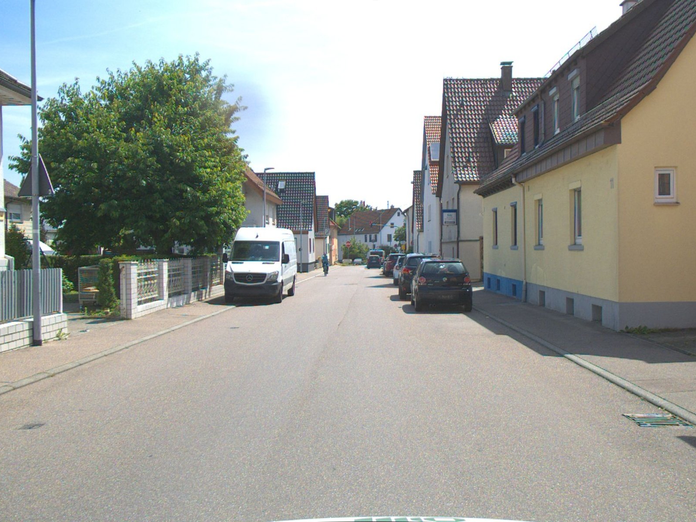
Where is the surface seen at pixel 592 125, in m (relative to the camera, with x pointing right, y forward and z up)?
(4.92, 13.94, 2.60)

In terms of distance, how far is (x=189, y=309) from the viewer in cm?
2128

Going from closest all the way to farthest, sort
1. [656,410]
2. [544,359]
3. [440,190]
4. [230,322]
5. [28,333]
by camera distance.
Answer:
[656,410] < [544,359] < [28,333] < [230,322] < [440,190]

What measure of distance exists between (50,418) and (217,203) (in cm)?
1656

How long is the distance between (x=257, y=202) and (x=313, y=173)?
24093mm

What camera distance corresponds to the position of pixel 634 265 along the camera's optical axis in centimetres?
1321

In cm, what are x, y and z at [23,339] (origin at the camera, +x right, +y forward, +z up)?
(-563, 1240, -129)

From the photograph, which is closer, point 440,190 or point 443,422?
point 443,422

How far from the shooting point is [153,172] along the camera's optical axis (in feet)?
73.7

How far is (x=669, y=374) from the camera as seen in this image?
856 cm

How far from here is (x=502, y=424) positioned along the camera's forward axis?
645 centimetres

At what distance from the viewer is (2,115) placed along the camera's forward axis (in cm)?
1408

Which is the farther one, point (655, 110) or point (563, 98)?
point (563, 98)

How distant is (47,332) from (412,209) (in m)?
62.1

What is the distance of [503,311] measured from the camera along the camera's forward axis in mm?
18119

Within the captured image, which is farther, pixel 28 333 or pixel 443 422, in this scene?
pixel 28 333

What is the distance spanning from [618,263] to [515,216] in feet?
33.0

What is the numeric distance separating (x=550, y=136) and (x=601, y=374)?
12770mm

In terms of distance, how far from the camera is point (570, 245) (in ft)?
54.1

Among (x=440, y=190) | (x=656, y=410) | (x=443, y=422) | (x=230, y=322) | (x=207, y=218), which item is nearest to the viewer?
(x=443, y=422)

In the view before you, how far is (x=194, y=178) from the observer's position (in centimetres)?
2302

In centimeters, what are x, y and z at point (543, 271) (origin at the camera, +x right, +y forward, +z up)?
(538, 1914, -26)

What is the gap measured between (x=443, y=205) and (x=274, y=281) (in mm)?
22653
